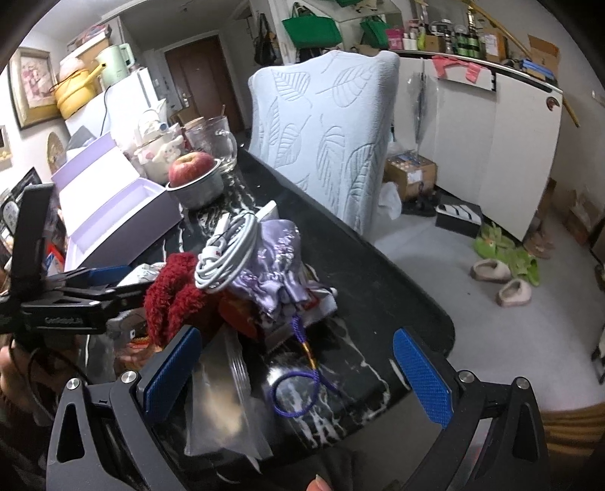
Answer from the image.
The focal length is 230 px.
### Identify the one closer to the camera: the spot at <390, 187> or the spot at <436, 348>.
spot at <436, 348>

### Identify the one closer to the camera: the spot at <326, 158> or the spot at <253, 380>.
spot at <253, 380>

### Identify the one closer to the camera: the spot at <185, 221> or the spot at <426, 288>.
spot at <185, 221>

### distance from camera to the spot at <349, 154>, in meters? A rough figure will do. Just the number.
0.35

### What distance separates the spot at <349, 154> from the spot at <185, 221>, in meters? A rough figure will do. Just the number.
0.29

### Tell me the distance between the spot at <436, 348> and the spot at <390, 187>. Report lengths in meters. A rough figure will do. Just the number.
1.39

